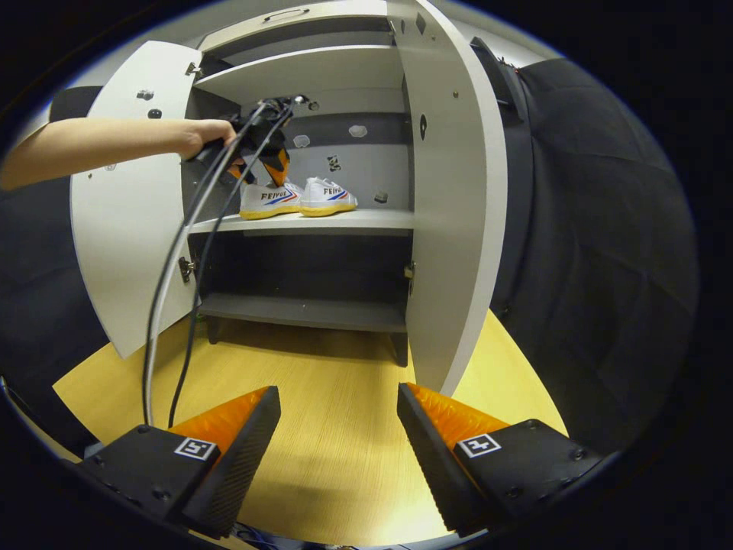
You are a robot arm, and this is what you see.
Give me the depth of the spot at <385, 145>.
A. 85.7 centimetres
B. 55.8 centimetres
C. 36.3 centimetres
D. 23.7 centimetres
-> B
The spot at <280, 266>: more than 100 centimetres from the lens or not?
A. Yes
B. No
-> B
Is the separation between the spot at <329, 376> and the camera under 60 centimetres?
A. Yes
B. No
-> A
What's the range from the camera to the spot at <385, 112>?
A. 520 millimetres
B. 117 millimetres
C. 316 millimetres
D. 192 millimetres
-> A
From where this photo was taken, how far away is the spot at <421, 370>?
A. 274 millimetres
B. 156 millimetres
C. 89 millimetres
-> A
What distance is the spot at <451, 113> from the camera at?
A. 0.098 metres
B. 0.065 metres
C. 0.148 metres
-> C
